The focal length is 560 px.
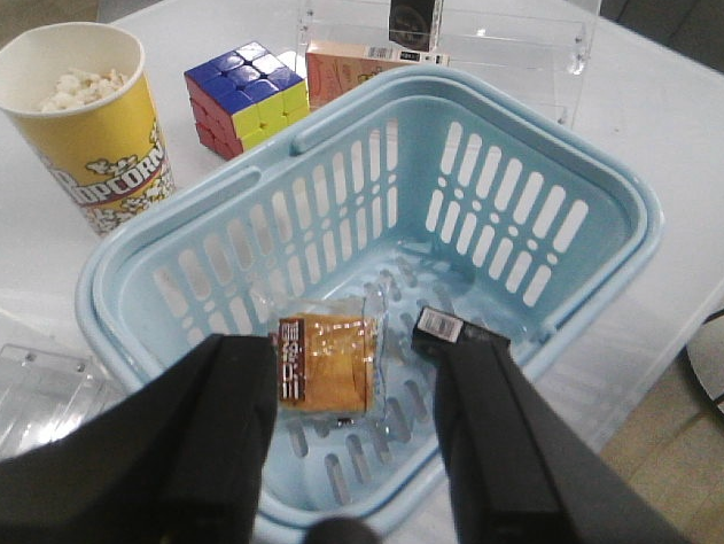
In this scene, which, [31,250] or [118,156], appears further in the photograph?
[31,250]

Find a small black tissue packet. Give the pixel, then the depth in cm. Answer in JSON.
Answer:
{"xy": [449, 332], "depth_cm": 43.6}

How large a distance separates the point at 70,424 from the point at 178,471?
446mm

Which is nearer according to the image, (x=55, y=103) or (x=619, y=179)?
(x=619, y=179)

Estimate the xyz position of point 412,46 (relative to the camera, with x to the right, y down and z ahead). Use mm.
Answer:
(55, -246, 606)

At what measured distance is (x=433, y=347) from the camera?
448 mm

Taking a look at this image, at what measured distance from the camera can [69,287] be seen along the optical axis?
53.2 centimetres

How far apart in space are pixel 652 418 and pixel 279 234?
1.153 meters

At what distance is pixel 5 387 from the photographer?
477 mm

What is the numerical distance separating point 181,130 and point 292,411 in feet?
1.230

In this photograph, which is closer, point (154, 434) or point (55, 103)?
point (154, 434)

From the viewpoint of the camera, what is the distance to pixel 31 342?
498 millimetres

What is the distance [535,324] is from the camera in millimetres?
484

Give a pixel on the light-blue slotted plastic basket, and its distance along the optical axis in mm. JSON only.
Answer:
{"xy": [372, 216], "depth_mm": 497}

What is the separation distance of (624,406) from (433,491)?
0.281m

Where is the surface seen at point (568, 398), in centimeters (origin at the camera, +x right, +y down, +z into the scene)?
(17.2, 10.5, 47.5)

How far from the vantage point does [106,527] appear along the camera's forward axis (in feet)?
0.214

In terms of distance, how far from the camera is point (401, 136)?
45.2cm

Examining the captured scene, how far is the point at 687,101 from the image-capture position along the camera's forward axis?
2.249 ft
